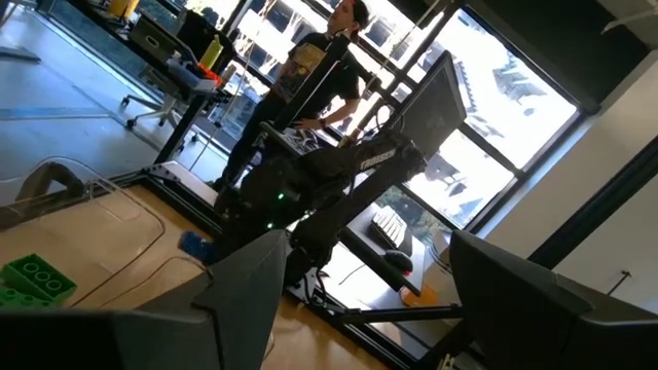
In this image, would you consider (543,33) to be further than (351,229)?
Yes

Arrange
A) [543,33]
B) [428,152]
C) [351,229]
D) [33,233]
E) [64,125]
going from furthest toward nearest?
[543,33] > [64,125] > [428,152] > [351,229] > [33,233]

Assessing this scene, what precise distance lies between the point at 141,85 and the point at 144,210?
337.4 cm

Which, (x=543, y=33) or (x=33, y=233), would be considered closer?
(x=33, y=233)

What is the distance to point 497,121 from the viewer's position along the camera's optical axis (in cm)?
333.2

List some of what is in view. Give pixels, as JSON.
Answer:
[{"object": "person", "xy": [299, 64]}]

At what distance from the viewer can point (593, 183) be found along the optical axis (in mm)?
3015

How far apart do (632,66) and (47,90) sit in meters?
4.834

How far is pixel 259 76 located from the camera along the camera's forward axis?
11.163 feet

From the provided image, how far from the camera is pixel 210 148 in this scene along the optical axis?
10.441 feet

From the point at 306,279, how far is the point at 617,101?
351.5 centimetres

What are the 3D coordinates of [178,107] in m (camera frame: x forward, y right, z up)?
(2.938, -1.368, 0.716)

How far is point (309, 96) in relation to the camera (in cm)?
120.4

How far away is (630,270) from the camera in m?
3.170

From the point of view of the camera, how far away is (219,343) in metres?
0.062

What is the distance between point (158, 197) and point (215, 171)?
7.492 ft

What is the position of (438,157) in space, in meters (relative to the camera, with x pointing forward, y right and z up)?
(3.494, 1.118, 0.318)

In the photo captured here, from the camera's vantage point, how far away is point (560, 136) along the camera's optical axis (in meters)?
3.223
